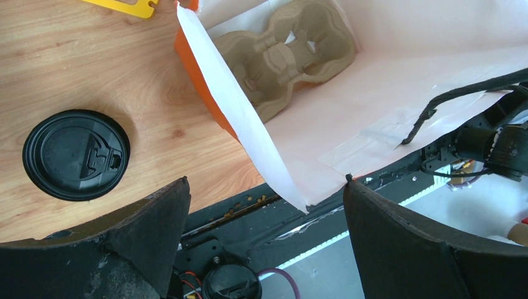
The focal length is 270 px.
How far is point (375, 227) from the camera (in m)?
0.104
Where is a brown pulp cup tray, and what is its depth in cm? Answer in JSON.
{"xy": [272, 63], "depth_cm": 31.2}
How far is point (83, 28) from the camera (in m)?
0.295
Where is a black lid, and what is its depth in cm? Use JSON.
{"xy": [76, 154], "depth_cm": 28.2}
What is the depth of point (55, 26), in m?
0.286
